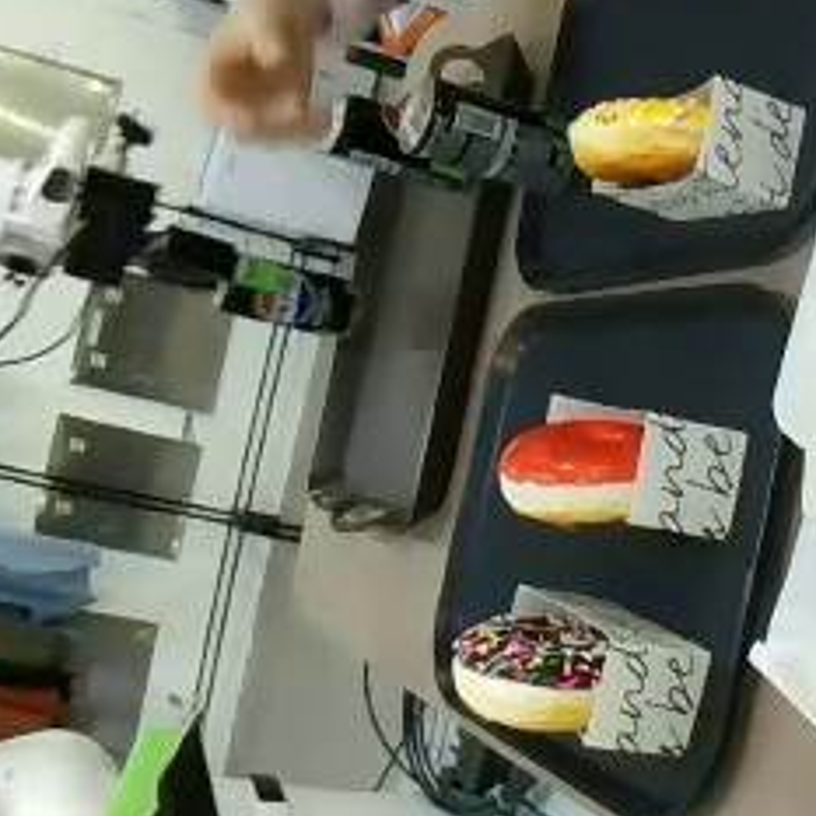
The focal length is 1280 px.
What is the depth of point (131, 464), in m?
3.988
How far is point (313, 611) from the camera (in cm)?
105.1
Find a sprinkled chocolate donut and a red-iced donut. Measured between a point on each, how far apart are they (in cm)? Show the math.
Sprinkled chocolate donut: at (530, 667), depth ≈ 54.4 cm
Red-iced donut: at (569, 471), depth ≈ 58.0 cm
Offset across the image ≈ 8.5 cm
Depth offset = 58.0 - 54.4 = 3.6 cm
Straight-line distance = √(offset across the image² + depth offset²) = √(8.5² + 3.6²) = 9.2 cm
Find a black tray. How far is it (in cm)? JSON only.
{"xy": [695, 351], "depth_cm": 61.2}
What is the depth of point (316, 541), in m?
1.070
